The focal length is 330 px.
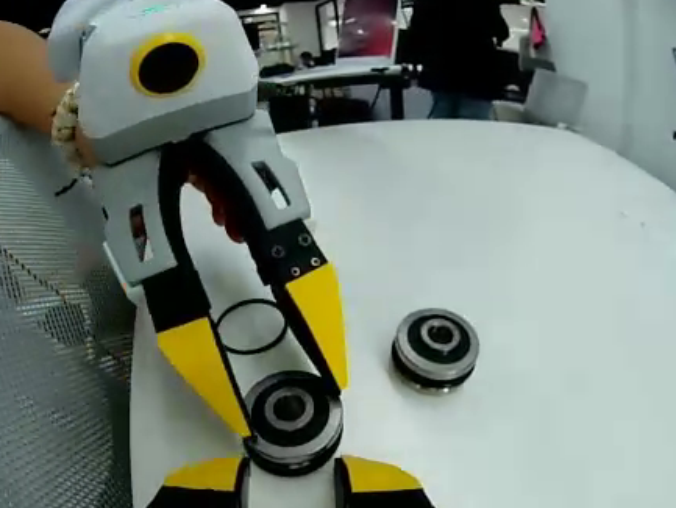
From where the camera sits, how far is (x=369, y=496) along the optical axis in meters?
0.070

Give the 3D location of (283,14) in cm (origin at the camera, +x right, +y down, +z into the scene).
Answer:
(-59.2, -326.7, 357.9)

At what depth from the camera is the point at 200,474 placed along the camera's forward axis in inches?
3.03

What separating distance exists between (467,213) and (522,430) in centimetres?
20.0

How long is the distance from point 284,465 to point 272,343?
0.072 m

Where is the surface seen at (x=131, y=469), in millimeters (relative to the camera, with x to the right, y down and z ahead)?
(-91, 96, 104)

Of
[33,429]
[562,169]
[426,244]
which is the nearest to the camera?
[33,429]

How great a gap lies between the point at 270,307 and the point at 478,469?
0.143 m

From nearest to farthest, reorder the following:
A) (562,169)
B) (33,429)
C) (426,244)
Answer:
1. (33,429)
2. (426,244)
3. (562,169)

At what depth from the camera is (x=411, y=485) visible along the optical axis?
73 millimetres

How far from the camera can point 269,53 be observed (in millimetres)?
3254

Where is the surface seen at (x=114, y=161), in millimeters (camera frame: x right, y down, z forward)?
(-94, -43, 115)

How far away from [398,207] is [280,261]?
0.187 metres

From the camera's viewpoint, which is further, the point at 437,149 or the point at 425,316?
the point at 437,149

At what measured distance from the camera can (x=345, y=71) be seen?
1.864ft

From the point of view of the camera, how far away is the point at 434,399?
13.8 centimetres

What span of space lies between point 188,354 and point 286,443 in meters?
0.050

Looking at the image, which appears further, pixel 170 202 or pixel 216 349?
pixel 170 202

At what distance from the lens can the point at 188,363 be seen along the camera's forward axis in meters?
0.104

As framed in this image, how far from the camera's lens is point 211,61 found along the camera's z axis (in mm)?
103

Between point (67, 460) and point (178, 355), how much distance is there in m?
0.088

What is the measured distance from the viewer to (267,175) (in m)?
0.139
